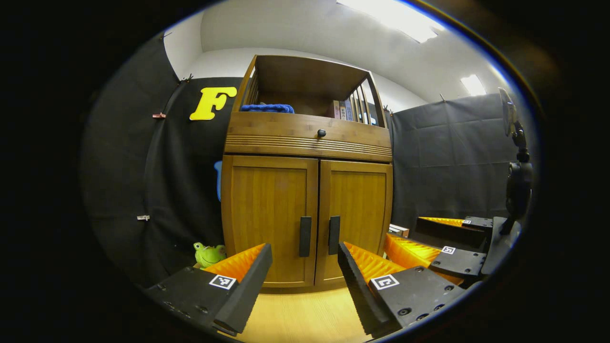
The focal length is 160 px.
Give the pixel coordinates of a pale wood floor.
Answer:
(295, 318)

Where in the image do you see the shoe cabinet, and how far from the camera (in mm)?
(308,190), 438 mm

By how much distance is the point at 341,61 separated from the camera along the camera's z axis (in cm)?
151.4

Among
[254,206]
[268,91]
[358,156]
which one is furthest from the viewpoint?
[268,91]

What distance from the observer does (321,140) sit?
0.457 metres

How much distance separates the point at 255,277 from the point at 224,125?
3.184 feet

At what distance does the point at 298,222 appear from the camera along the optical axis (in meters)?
0.426

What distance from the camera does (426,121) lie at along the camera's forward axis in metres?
0.929

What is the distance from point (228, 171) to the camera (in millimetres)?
394

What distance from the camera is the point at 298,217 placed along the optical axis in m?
0.427

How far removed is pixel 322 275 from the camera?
43.1cm

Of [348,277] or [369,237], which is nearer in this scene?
[348,277]

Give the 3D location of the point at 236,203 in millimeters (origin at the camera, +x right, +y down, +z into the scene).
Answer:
(-189, 95, 393)

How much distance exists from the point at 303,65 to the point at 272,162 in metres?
0.624

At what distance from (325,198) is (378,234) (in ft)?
0.908

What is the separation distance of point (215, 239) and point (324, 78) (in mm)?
1254

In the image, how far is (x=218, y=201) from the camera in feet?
2.585

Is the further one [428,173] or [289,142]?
[428,173]

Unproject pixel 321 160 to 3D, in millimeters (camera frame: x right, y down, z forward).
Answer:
(56, -44, 456)
